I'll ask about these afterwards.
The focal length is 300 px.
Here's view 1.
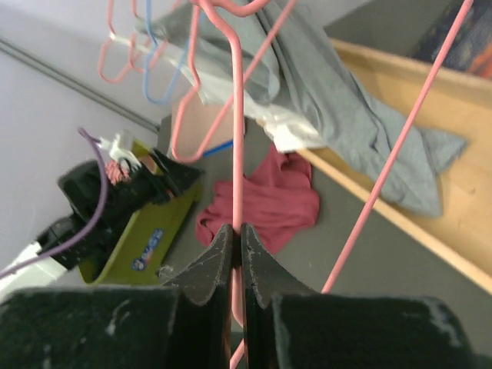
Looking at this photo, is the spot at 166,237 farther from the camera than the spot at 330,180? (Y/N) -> Y.
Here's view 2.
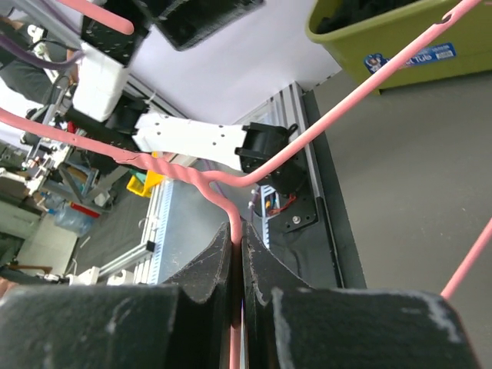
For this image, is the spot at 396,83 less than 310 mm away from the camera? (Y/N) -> N.
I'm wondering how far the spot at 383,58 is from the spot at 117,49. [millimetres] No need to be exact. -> Roughly 368 mm.
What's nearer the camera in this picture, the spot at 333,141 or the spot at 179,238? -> The spot at 333,141.
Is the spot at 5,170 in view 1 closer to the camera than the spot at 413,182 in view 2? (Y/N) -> N.
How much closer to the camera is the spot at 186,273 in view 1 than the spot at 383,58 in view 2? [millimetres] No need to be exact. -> 360 mm.
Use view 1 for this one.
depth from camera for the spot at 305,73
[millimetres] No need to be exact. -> Roughly 486 mm.
